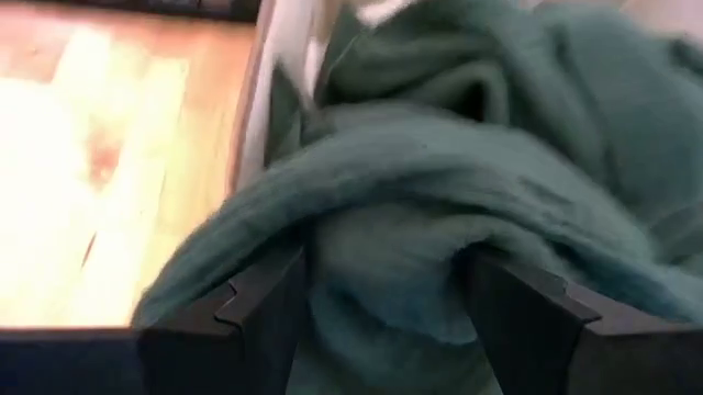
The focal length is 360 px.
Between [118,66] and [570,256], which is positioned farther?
[118,66]

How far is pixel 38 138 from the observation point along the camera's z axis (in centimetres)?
38.0

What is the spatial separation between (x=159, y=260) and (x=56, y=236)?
0.10 meters

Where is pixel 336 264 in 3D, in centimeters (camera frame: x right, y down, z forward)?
(-0.4, 1.8, 9.7)

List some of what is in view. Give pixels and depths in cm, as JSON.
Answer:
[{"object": "green cloth", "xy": [397, 219], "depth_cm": 9.7}]

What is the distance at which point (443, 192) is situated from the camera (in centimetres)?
9.3

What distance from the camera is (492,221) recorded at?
91mm

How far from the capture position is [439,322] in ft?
0.33

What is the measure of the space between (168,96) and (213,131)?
7.4 centimetres

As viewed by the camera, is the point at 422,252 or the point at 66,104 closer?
the point at 422,252

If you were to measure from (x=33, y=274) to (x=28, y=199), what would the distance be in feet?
0.26

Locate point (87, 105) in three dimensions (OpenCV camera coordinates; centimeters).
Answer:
(-29.9, -10.4, 40.0)

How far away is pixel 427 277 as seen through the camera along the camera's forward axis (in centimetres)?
9.4

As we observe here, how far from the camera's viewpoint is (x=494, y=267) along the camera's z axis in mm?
83

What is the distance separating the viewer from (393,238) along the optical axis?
95 mm

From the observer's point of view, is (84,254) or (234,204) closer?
(234,204)

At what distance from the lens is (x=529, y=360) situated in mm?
71
